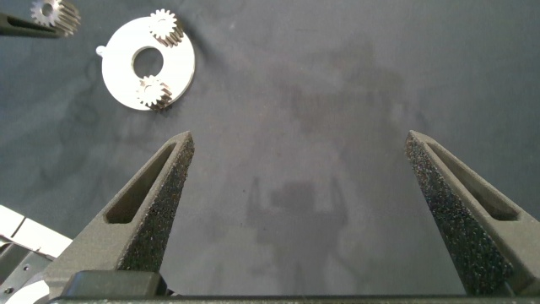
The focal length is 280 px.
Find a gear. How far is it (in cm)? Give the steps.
Pixel: (165, 26)
Endpoints: (155, 38), (175, 18)
Span in pixels = sqrt((175 - 155)^2 + (38 - 18)^2) = 28 px
True span: about 3.9 cm
Distance from the camera = focal length * true span / span in pixels = 280 * 3.9 / 28 = 39.0 cm
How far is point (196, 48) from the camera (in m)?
0.397
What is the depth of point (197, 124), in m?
0.389
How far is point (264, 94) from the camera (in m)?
0.385
